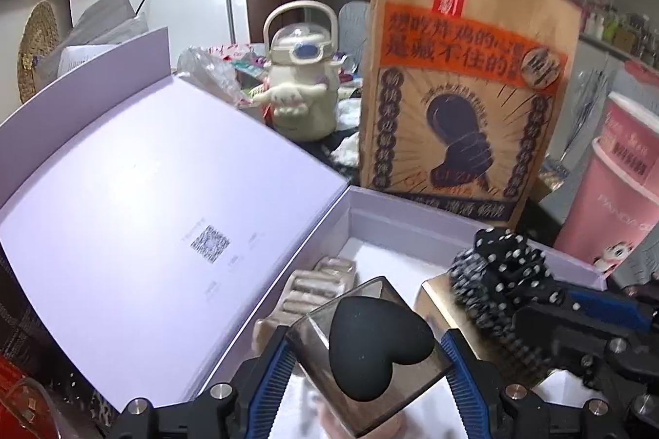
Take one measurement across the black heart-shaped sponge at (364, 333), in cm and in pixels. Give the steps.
Actual span ≈ 2.6 cm
Edge pixels: (339, 302), (392, 367)
Span in pixels = √((392 - 339)² + (367 - 302)²) = 84 px
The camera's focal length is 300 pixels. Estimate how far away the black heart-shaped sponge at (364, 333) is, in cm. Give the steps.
Depth = focal length · actual span / span in pixels = 300 · 2.6 / 84 = 9.3 cm
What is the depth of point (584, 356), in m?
0.083
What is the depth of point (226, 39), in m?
0.605
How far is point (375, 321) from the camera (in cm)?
9.1
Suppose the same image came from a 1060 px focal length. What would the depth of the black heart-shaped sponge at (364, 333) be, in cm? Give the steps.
Depth = focal length · actual span / span in pixels = 1060 · 2.6 / 84 = 32.8 cm
